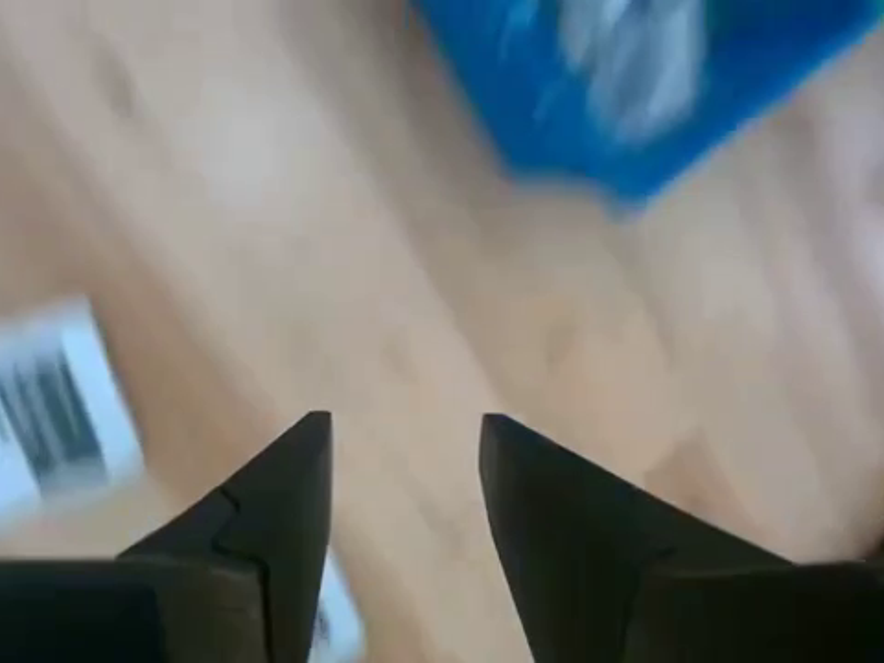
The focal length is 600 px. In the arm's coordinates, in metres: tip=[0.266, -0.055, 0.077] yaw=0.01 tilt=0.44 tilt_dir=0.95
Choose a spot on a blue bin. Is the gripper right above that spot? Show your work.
Blue bin: pixel (778, 37)
Spot straight below the gripper: (314, 388)
Gap right in the image ≈ 0.141 m
Gap up in the image ≈ 0.113 m
Image right, in the arm's axes = (cos(yaw), sin(yaw)) = (cos(0.01), sin(0.01)) = (1.000, 0.010)
Image up, in the arm's axes = (-sin(yaw), cos(yaw)) = (-0.010, 1.000)
Move = gap right × image right + gap up × image up = 0.141 × (1.000, 0.010) + 0.113 × (-0.010, 1.000) = (0.140, 0.114) m
Goal = tip + move = (0.266, -0.055) + (0.140, 0.114) = (0.406, 0.059) m
Length of the move = √(0.140² + 0.114²) = 0.181 m
Lined up (within 0.02 m)? 0.181 ≥ 0.02, so no
